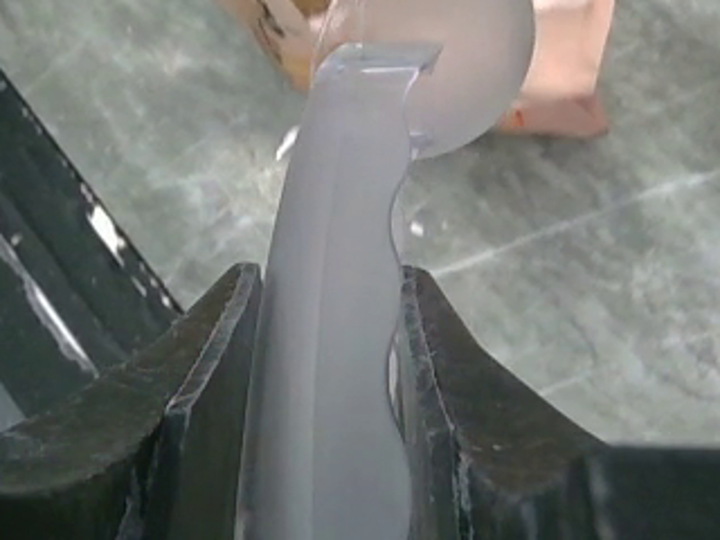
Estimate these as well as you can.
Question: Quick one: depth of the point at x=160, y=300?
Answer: In this image, the depth of the point at x=160, y=300 is roughly 51.8 cm.

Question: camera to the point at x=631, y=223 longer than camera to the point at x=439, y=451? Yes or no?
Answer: yes

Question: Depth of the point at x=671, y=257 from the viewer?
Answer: In camera coordinates, the point at x=671, y=257 has a depth of 44.5 cm.

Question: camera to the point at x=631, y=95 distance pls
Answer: The depth of the point at x=631, y=95 is 44.8 cm.

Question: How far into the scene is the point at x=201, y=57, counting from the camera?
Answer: From where the picture was taken, the point at x=201, y=57 is about 51.0 cm away.

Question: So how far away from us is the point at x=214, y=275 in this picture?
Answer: The depth of the point at x=214, y=275 is 51.0 cm.

